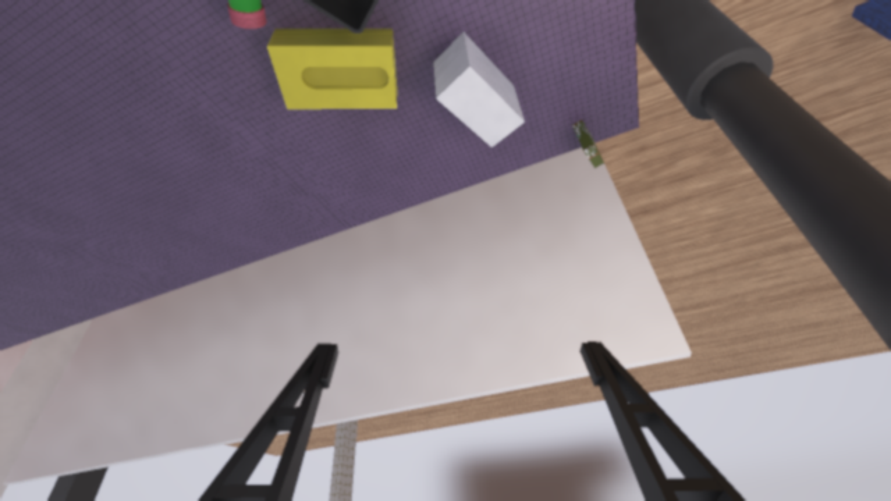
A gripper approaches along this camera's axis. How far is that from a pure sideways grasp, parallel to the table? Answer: 38°
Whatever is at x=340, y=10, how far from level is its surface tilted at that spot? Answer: 88°
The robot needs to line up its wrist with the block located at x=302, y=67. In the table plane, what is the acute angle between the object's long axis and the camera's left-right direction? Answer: 2°
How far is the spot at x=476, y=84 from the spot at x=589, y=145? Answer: 17.3 centimeters
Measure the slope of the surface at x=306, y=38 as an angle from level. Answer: 90°
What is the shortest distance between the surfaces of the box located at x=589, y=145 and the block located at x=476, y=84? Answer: 10.1 centimeters
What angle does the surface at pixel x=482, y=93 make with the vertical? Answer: 89°
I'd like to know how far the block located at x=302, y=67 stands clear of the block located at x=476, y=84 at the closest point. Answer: 4.2 centimeters
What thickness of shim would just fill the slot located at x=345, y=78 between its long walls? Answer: 2.4 centimeters
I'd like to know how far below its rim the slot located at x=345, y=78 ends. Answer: 0.7 centimeters
